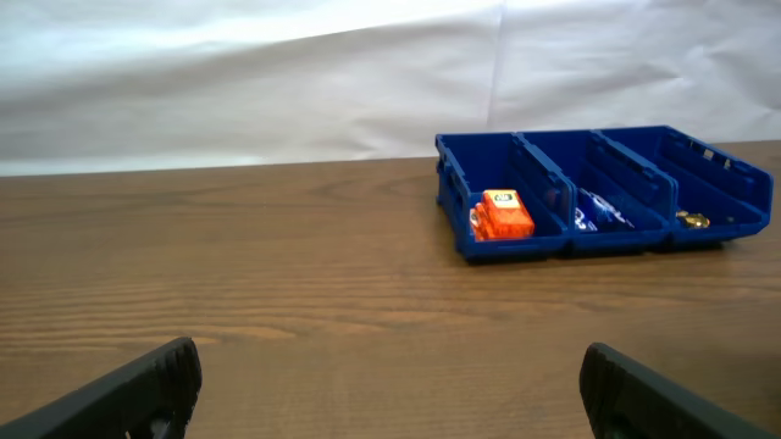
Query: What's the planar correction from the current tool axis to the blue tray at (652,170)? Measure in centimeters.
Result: 24.2cm to the right; 5.2cm down
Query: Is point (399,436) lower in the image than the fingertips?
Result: yes
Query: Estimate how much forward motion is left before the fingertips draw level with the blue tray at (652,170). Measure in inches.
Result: around 12.1in
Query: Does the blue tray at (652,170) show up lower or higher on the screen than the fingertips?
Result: higher
